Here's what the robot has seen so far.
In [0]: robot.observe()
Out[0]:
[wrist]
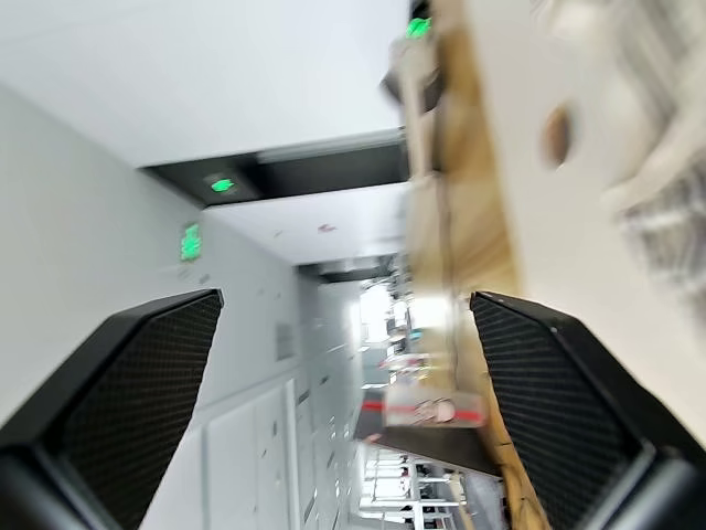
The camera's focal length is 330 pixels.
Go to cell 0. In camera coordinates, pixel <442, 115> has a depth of 637 millimetres.
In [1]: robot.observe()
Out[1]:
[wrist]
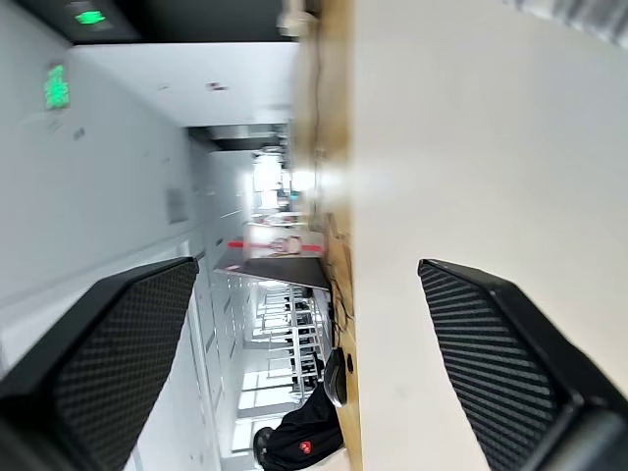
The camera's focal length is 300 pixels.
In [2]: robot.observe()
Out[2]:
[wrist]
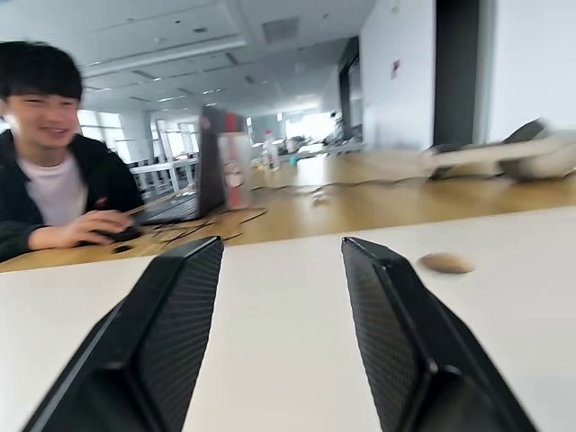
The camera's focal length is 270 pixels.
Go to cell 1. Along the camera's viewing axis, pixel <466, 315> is 73 millimetres out.
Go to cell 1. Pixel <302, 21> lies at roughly 584 millimetres from the camera.
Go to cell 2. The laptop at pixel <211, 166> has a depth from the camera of 616 millimetres.
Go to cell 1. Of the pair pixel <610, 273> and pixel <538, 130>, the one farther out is pixel <538, 130>.
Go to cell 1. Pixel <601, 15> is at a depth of 85 millimetres.
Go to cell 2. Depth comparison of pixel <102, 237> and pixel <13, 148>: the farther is pixel <13, 148>.
